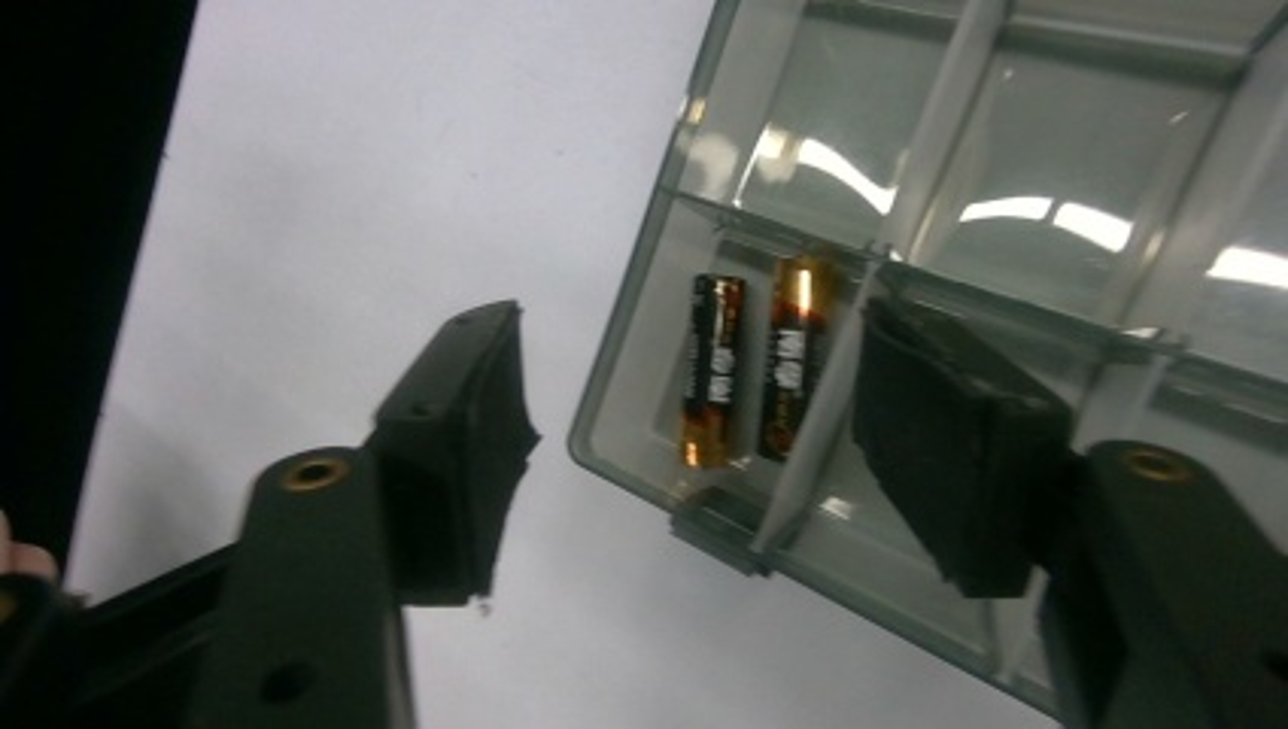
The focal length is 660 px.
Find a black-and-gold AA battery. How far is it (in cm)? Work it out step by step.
Pixel: (718, 290)
Edge pixels: (703, 467), (719, 276)
Apparent size = √((719 - 703)² + (467 - 276)²) = 192 px
Physical size ≈ 4.8 cm
Distance = focal length · physical size / apparent size = 660 · 4.8 / 192 = 16.5 cm
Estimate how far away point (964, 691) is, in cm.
15.4
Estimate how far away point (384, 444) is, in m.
0.08
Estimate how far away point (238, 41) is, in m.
0.27
